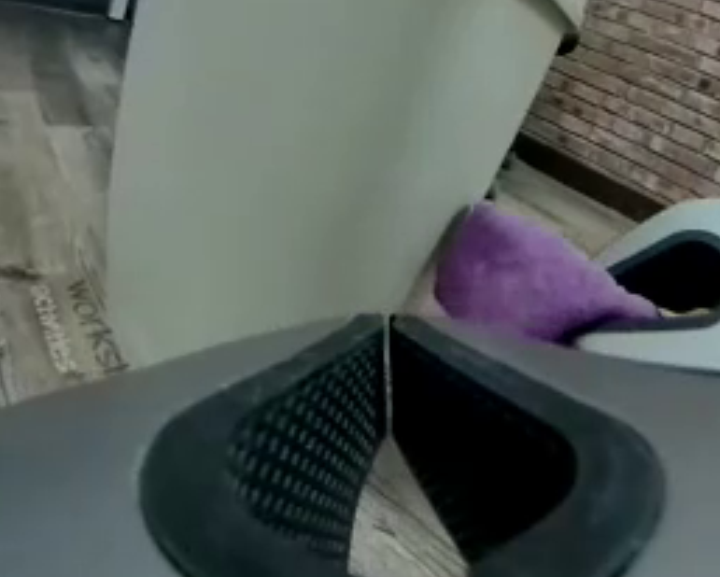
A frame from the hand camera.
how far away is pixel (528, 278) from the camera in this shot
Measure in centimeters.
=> 21.8 centimeters or so.
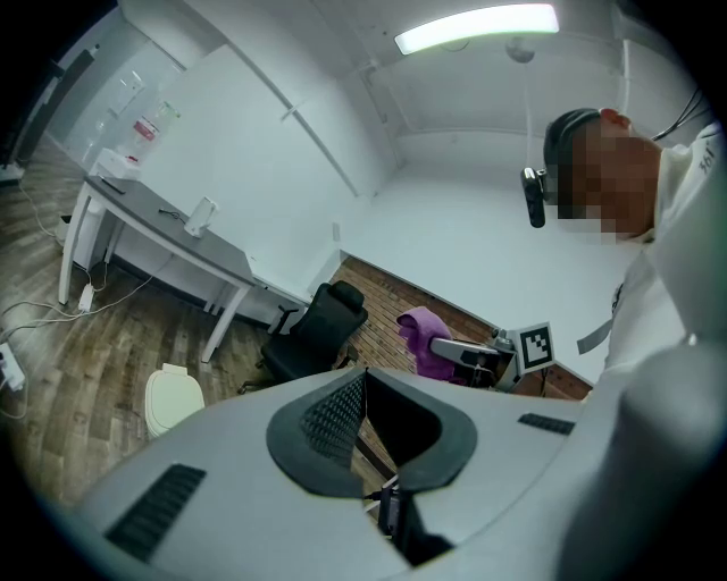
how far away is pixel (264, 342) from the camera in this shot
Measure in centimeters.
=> 174.8 centimeters or so.
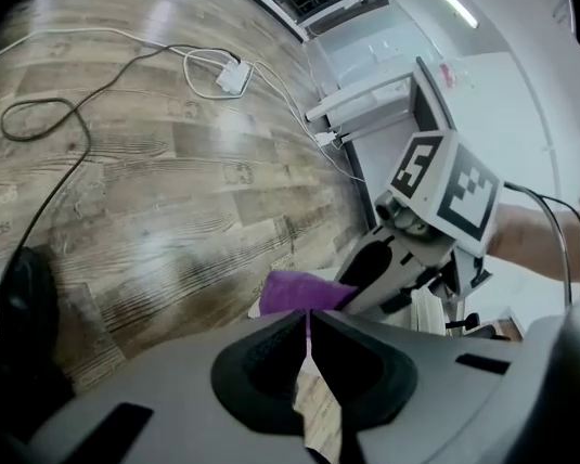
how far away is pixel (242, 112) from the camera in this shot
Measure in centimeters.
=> 49.8 centimeters or so.
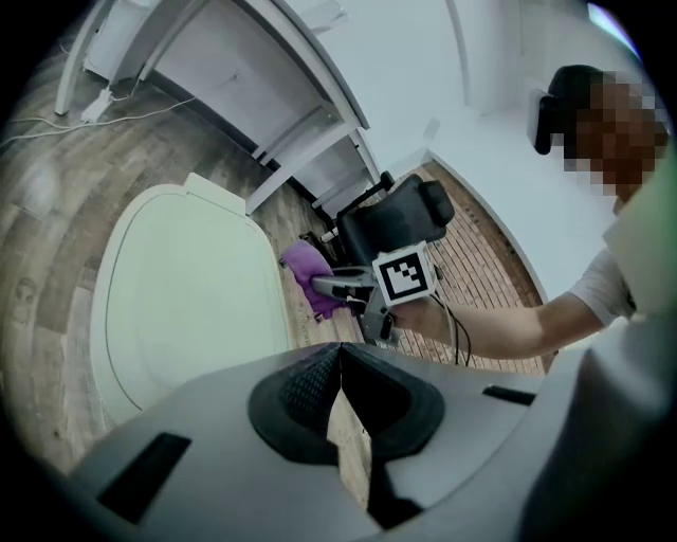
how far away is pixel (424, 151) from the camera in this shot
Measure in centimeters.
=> 135.7 centimeters or so.
